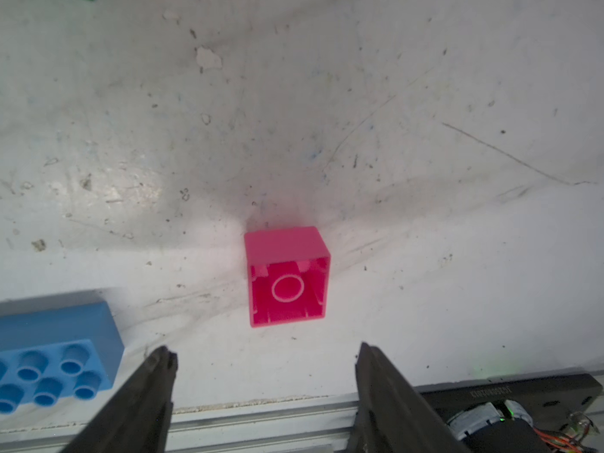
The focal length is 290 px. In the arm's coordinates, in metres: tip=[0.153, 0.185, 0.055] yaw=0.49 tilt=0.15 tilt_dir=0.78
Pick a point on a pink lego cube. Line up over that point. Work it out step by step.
Pink lego cube: pixel (286, 278)
Where the gripper would land: (262, 313)
Error right in the picture: about 0.010 m
Error up in the picture: about 0.010 m
Picture right, in the arm's axes = (cos(yaw), sin(yaw)) = (cos(0.49), sin(0.49)) = (0.882, 0.471)
Picture up, in the arm's axes = (-sin(yaw), cos(yaw)) = (-0.471, 0.882)
Move = error right * picture right + error up * picture up = 0.010 * (0.882, 0.471) + 0.010 * (-0.471, 0.882) = (0.004, 0.014) m
Target = tip + move = (0.153, 0.185) + (0.004, 0.014) = (0.157, 0.199) m
Distance to move = sqrt(0.004^2 + 0.014^2) = 0.015 m
Lined up before the move (within 0.02 m)? 0.015 < 0.02, so yes
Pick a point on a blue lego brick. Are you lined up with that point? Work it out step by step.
Blue lego brick: pixel (23, 349)
Where the gripper would land: (262, 313)
Error right in the picture: about -0.094 m
Error up in the picture: about -0.013 m
Picture right, in the arm's axes = (cos(yaw), sin(yaw)) = (cos(0.49), sin(0.49)) = (0.882, 0.471)
Picture up, in the arm's axes = (-sin(yaw), cos(yaw)) = (-0.471, 0.882)
Move = error right * picture right + error up * picture up = -0.094 * (0.882, 0.471) + (-0.013) * (-0.471, 0.882) = (-0.077, -0.056) m
Target = tip + move = (0.153, 0.185) + (-0.077, -0.056) = (0.076, 0.129) m
Distance to move = sqrt((-0.077)^2 + (-0.056)^2) = 0.095 m
Lined up (within 0.02 m)? 0.095 >= 0.02, so no
